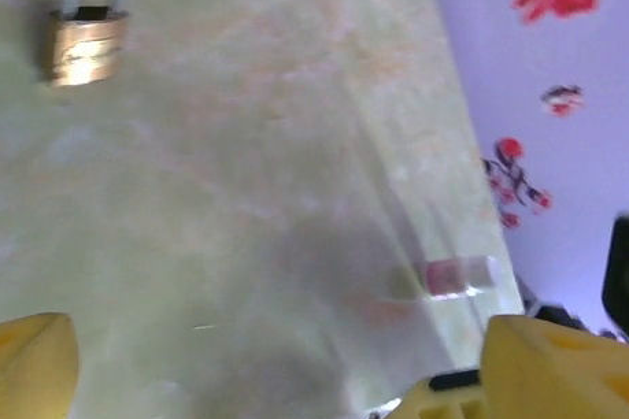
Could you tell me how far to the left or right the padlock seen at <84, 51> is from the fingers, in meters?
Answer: Left 0.070 meters
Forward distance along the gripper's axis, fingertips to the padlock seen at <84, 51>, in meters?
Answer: About 0.112 meters
